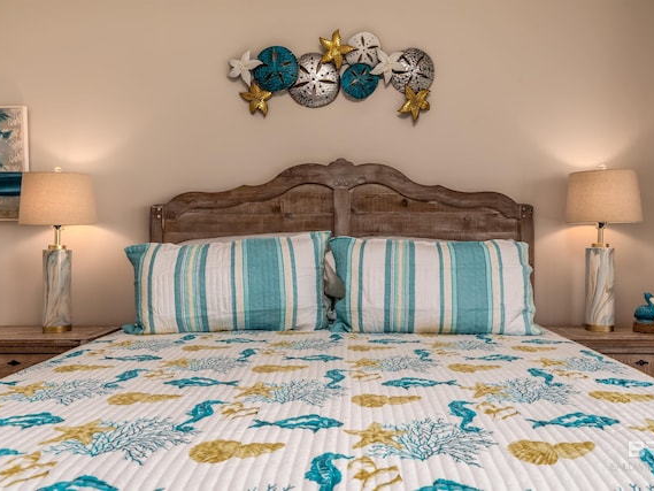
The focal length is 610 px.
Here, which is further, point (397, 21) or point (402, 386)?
point (397, 21)

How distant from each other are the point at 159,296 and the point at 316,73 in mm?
1306

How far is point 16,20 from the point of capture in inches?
118

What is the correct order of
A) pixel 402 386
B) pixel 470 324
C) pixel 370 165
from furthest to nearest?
pixel 370 165 → pixel 470 324 → pixel 402 386

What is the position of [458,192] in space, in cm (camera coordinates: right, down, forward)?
(61, -25, 283)

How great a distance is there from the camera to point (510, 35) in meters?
2.90

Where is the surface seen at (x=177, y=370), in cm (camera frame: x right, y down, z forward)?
(-40, 34, 166)

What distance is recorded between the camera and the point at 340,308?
2388mm

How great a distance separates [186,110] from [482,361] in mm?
1926

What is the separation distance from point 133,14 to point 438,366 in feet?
7.58

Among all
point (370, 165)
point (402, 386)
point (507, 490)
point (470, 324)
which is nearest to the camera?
point (507, 490)

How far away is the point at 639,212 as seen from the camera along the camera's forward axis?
2641 mm

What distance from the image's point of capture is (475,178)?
9.53 feet

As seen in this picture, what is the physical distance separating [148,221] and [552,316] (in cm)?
198

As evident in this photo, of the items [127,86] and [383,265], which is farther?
[127,86]

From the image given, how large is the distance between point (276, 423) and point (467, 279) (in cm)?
134

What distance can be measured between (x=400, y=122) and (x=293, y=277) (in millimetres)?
1007

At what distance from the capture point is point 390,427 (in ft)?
3.65

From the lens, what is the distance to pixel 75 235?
2.99m

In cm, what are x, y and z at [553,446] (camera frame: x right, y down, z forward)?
(37, 33, 100)

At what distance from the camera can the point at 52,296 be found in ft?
8.80

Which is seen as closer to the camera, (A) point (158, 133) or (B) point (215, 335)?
(B) point (215, 335)

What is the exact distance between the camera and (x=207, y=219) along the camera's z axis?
287 cm
